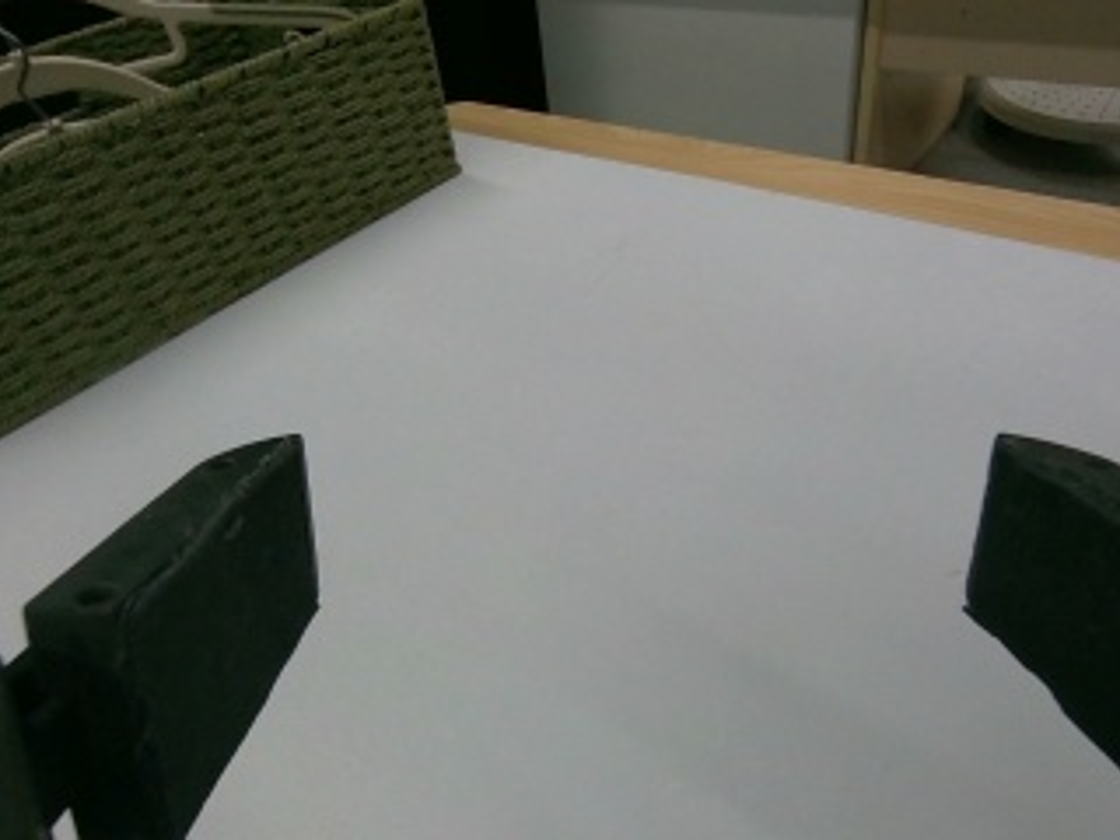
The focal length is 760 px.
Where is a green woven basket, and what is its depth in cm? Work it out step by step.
Location: (36, 267)
Endpoints: (89, 127), (195, 325)
Size in pixels = √((195 − 89)² + (325 − 127)²) = 225 px
Real size ≈ 11.4 cm
Depth = focal length × real size / size in pixels = 760 × 11.4 / 225 = 38.5 cm
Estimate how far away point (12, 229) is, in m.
0.363
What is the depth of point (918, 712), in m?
0.220
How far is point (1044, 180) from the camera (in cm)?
161.8
